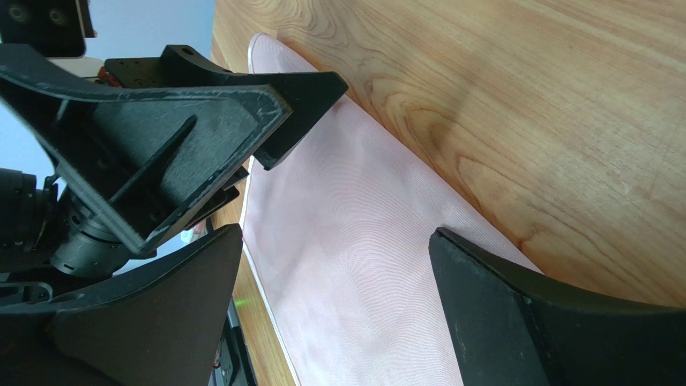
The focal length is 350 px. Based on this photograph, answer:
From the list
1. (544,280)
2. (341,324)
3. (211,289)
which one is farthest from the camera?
(341,324)

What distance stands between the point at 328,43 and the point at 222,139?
0.128 metres

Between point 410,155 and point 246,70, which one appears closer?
point 410,155

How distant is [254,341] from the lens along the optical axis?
0.406 metres

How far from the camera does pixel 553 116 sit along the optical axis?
0.359 feet

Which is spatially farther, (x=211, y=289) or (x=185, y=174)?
(x=185, y=174)

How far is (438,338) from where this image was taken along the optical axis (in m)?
0.156

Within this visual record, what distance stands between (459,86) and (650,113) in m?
0.064

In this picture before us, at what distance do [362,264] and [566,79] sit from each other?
0.137m

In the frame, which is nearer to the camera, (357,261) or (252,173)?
(357,261)

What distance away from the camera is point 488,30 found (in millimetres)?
127

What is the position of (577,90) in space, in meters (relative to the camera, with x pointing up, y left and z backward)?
(0.030, -0.072, -0.103)

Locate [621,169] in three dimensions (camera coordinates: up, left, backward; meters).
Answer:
(0.006, -0.079, -0.095)

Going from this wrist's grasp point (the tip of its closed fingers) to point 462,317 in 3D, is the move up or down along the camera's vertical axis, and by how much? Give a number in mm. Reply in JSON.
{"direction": "down", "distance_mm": 25}

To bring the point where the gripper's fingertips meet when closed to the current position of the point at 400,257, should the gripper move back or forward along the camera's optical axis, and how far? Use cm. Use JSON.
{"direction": "forward", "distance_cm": 2.6}

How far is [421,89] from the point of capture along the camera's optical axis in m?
0.157

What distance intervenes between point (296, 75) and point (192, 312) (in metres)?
0.136

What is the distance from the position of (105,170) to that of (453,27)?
155 mm

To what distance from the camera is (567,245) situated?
108mm

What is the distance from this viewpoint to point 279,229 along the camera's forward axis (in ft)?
1.022

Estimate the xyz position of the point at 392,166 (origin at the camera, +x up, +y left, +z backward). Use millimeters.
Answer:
(12, -27, -172)

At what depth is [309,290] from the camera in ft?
0.875

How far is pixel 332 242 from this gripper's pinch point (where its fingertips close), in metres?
0.085

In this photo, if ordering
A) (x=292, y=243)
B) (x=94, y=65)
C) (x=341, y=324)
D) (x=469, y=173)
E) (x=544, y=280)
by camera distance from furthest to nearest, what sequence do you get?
(x=292, y=243)
(x=341, y=324)
(x=94, y=65)
(x=469, y=173)
(x=544, y=280)

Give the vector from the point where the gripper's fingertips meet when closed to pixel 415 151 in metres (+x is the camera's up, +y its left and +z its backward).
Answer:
(0.036, -0.037, -0.014)

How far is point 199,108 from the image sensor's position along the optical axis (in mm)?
130
